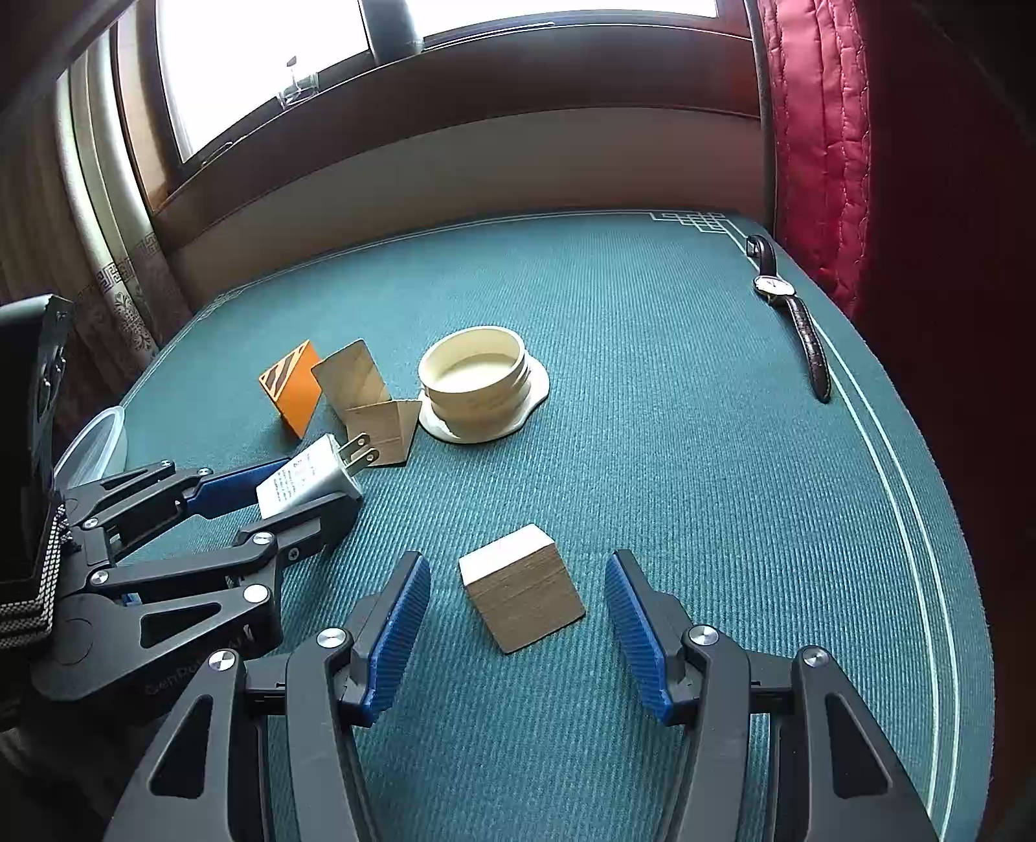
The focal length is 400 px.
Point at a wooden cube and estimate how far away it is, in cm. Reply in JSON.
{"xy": [521, 587], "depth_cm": 11.0}
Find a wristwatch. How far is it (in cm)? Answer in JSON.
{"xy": [799, 317], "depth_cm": 17.0}
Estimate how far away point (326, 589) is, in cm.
13.5
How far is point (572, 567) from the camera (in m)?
0.127
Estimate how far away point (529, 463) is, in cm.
15.8
